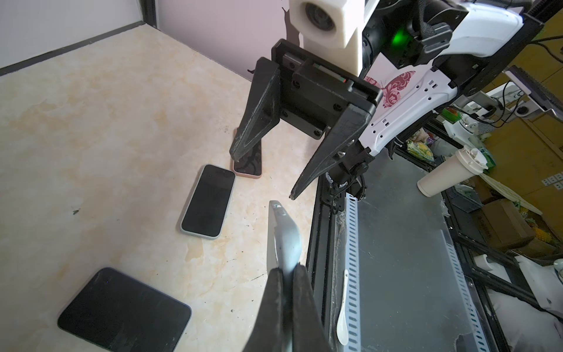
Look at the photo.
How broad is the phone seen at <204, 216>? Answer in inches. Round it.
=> Roughly 3 in.
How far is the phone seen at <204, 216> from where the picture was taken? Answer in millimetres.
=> Roughly 379 mm.
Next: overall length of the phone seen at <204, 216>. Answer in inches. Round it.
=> Roughly 6 in.
